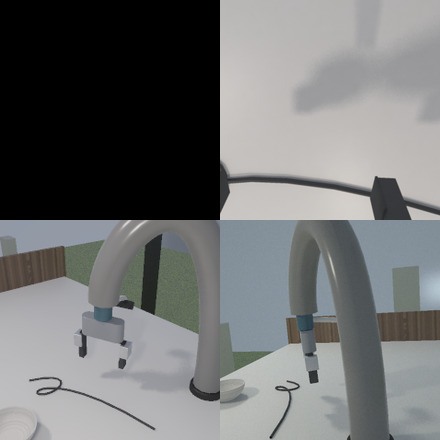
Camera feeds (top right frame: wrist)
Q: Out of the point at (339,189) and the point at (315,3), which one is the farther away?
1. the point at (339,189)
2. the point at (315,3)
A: 1.
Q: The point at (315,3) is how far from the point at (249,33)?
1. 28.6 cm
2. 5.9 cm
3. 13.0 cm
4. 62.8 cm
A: 2.
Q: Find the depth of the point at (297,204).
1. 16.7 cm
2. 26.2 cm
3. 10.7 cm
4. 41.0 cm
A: 2.
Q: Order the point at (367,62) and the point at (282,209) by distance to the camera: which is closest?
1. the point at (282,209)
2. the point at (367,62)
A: 2.
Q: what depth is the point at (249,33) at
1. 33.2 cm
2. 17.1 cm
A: 2.
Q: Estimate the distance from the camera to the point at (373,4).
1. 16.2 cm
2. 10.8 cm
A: 1.
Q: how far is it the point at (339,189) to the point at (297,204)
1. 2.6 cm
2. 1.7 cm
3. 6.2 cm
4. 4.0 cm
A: 3.
